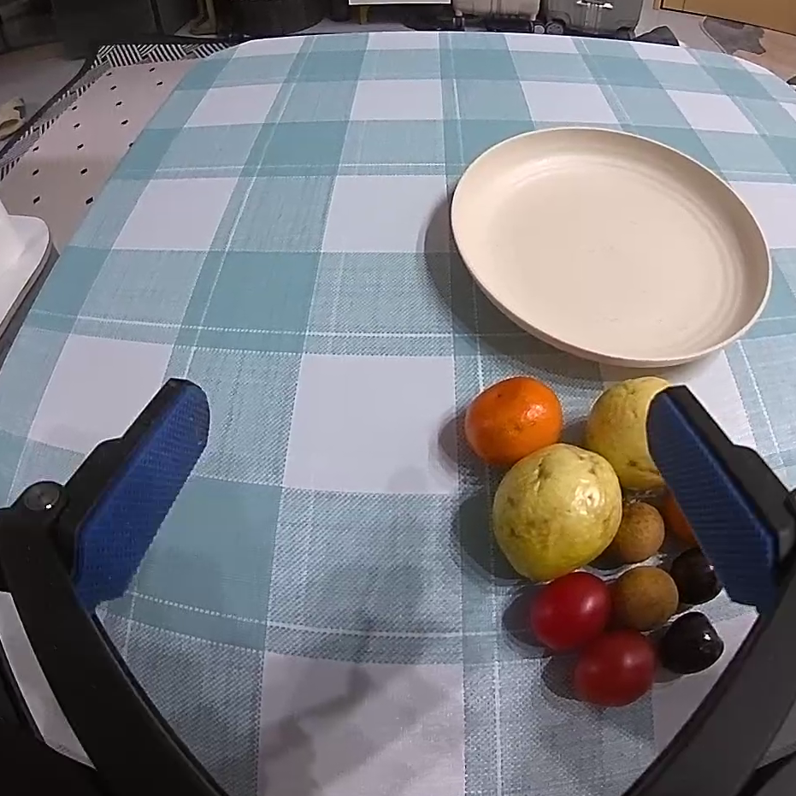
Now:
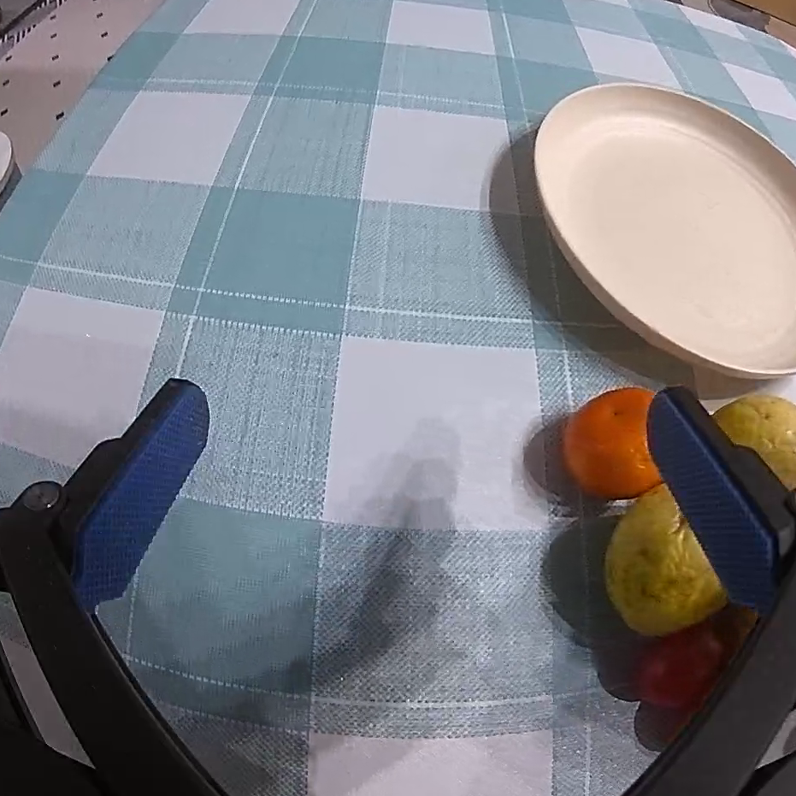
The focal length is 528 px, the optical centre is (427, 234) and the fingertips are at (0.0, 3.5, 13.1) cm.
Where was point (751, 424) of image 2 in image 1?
[618, 399]
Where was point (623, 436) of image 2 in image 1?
[500, 411]
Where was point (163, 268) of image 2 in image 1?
[172, 314]
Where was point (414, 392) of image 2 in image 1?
[355, 393]
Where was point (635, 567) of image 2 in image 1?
[505, 513]
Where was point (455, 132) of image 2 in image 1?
[400, 191]
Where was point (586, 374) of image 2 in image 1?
[496, 373]
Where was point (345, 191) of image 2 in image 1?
[309, 247]
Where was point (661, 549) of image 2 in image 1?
[521, 496]
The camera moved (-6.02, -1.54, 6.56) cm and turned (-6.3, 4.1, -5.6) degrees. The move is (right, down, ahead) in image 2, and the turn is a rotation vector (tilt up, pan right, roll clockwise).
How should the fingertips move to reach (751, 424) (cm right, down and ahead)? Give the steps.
In image 1: (618, 399)
Lens distortion: too large to triangulate
Estimated depth ≈ 16.5 cm
Right of the camera ≈ 12.5 cm
Down from the camera ≈ 7.3 cm
From the fingertips = (right, down, depth) − fingertips = (12.5, 7.3, 16.5) − (0.0, 3.5, 13.1) = (12.5, 3.8, 3.4) cm
Would the fingertips close on that exact spot? no
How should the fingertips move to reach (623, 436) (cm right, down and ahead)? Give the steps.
In image 1: (500, 411)
Lens distortion: too large to triangulate
Estimated depth ≈ 17.1 cm
Right of the camera ≈ 7.1 cm
Down from the camera ≈ 7.3 cm
From the fingertips = (right, down, depth) − fingertips = (7.1, 7.3, 17.1) − (0.0, 3.5, 13.1) = (7.1, 3.8, 4.0) cm
Would the fingertips close on that exact spot? no
